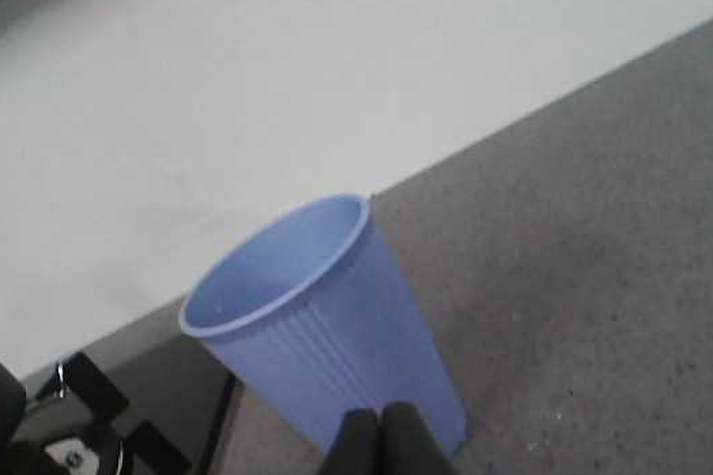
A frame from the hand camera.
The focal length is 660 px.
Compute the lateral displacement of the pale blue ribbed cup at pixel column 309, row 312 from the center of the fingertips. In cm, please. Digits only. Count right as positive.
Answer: -2.3
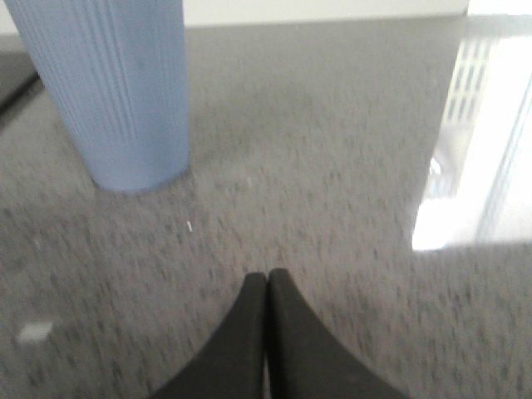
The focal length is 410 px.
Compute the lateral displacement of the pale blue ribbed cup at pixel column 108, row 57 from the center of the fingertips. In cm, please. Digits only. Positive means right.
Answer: -6.9
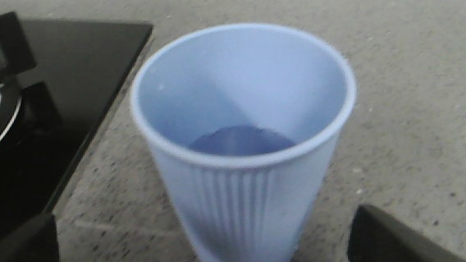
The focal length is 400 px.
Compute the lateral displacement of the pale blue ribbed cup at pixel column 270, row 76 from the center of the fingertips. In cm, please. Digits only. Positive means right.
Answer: +3.1
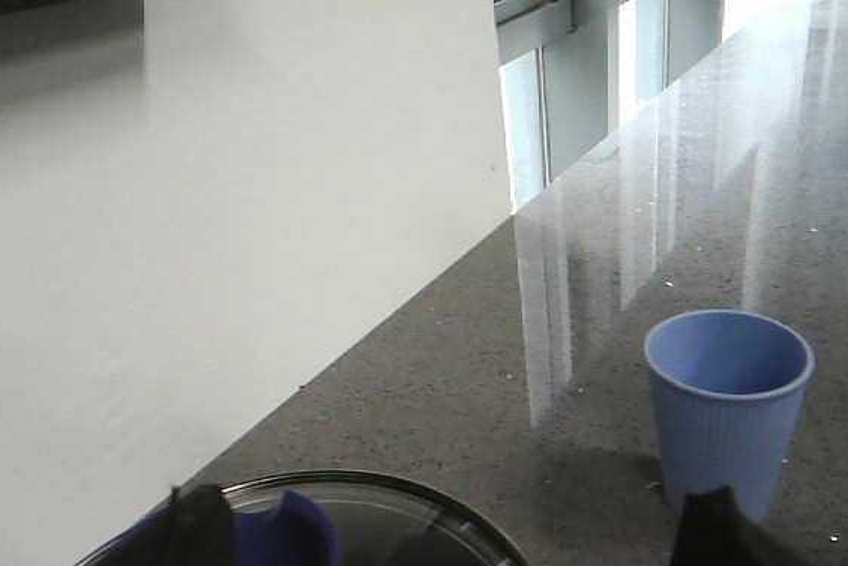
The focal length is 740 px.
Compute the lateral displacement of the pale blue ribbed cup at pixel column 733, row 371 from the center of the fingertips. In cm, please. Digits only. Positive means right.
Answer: +16.1
